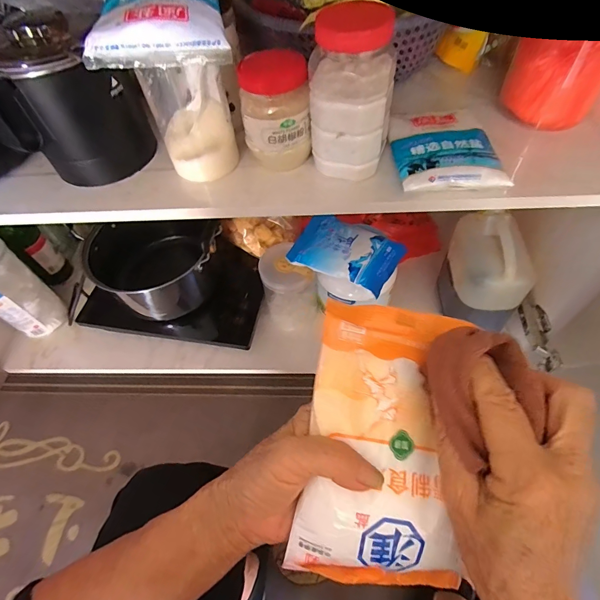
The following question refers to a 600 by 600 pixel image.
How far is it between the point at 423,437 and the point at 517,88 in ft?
1.446

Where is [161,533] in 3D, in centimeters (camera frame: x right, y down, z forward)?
(-8.8, 14.8, 23.6)

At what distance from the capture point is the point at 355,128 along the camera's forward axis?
1.264 ft

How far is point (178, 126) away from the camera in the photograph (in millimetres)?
447

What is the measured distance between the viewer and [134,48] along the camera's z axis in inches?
11.93

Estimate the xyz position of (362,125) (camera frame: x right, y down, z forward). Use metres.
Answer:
(0.064, -0.180, 0.384)

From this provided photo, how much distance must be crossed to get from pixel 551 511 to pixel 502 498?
2.0 cm

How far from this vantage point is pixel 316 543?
21.9 cm

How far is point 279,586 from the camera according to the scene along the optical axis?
1.897 feet

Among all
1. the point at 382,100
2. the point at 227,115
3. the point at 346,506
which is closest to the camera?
the point at 346,506

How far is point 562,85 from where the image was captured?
0.425 m

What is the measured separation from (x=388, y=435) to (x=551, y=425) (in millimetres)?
86

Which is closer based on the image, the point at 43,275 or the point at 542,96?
the point at 542,96

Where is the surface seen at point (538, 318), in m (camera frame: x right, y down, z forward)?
(0.376, 0.030, 0.586)

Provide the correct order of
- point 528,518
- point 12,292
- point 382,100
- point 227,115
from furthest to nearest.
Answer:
point 12,292 > point 227,115 > point 382,100 > point 528,518

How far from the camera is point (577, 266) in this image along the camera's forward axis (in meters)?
0.498

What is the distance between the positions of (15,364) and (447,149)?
860mm

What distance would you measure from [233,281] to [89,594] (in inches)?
22.62

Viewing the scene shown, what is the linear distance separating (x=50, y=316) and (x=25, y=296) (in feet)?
0.233

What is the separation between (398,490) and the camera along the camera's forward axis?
0.724 feet

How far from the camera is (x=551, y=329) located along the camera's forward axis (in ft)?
1.832

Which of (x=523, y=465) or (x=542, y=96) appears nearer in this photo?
(x=523, y=465)

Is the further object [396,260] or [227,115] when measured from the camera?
[396,260]
